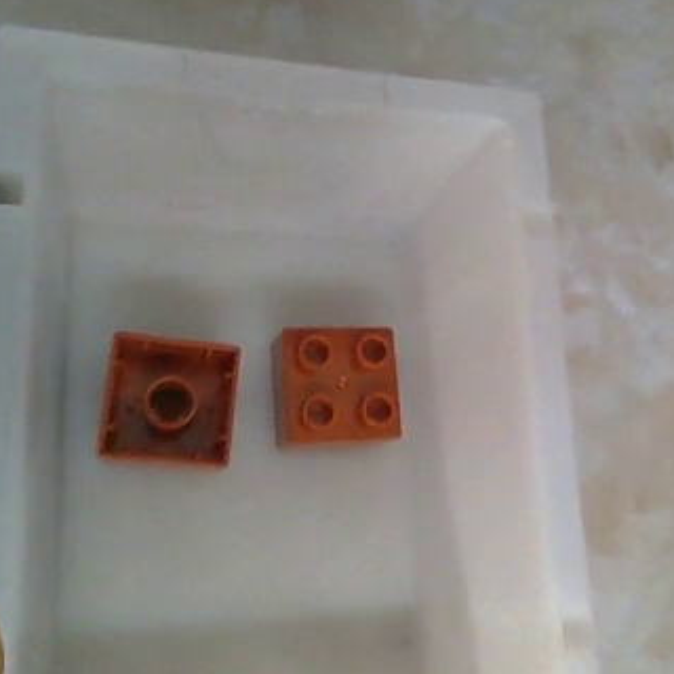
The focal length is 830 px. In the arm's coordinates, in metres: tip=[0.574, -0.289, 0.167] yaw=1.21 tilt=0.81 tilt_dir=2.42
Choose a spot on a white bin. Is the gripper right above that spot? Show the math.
White bin: pixel (502, 453)
Spot straight below the gripper: (227, 602)
Gap right in the picture: about 0.054 m
Gap up in the picture: about 0.035 m
Picture right, in the arm's axes = (cos(yaw), sin(yaw)) = (cos(1.21), sin(1.21)) = (0.353, 0.936)
Picture up, in the arm's axes = (-sin(yaw), cos(yaw)) = (-0.936, 0.353)
Move = gap right * picture right + gap up * picture up = 0.054 * (0.353, 0.936) + 0.035 * (-0.936, 0.353) = (-0.014, 0.063) m
Target = tip + move = (0.574, -0.289) + (-0.014, 0.063) = (0.560, -0.226) m
Length of the move = sqrt((-0.014)^2 + 0.063^2) = 0.065 m
Lined up (within 0.02 m)? 0.065 >= 0.02, so no
